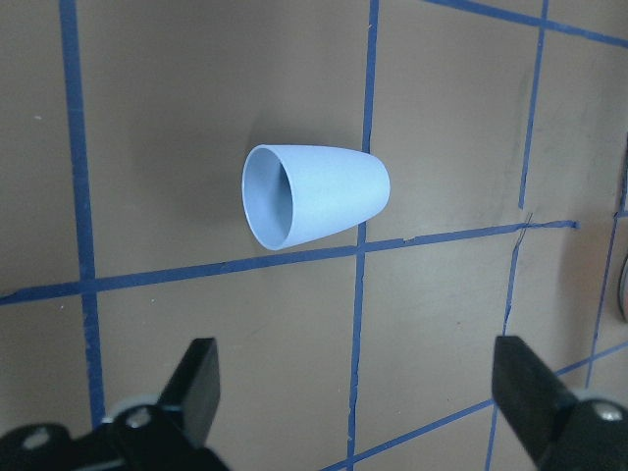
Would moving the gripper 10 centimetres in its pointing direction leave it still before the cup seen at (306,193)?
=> Yes
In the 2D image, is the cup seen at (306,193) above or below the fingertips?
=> Above
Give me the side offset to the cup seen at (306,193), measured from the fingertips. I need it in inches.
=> Left by 1.0 inches
